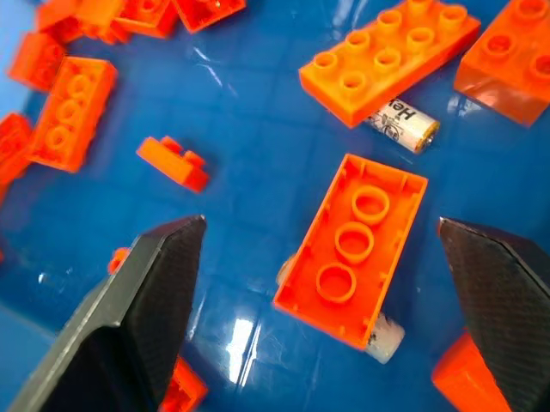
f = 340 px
<question>What's the distance to the upturned orange brick near (352,250) from the camera position? No need to be exact.</question>
<answer>117 millimeters</answer>
<question>quick check: the spot at (472,81) or the spot at (81,31) closer to cam?</question>
<answer>The spot at (472,81)</answer>
<question>Could you estimate how far the spot at (494,343) is from the camera? No need to be exact.</question>
<answer>75 millimeters</answer>
